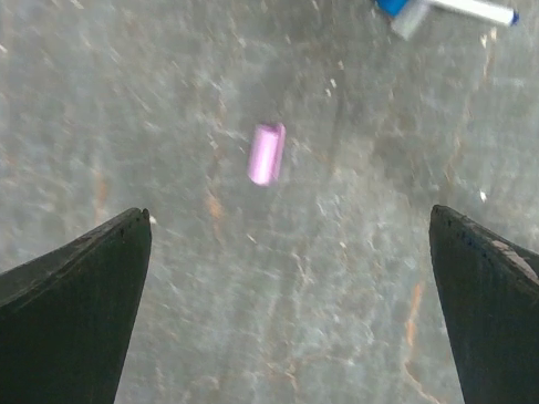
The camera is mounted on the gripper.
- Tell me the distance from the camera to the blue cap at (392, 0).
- Approximately 30.9 centimeters.
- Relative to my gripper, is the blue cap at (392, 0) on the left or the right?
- Right.
